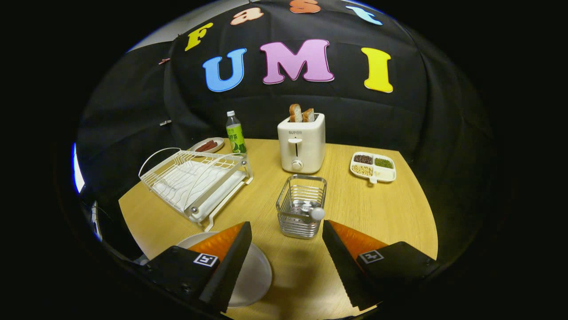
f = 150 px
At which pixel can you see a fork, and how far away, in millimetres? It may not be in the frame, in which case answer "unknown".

unknown

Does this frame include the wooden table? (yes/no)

yes

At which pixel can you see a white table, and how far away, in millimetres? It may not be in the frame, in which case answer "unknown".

unknown

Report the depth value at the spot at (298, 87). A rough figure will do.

It's roughly 588 millimeters from the lens.

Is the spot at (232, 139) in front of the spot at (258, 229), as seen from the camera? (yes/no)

no

